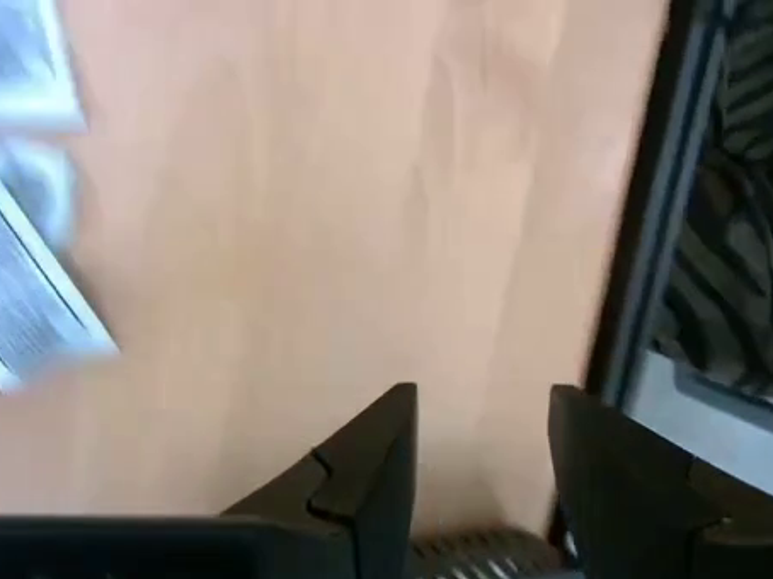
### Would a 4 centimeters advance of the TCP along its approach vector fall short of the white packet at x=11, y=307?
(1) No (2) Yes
2

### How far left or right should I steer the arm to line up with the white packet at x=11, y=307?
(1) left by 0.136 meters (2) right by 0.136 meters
1

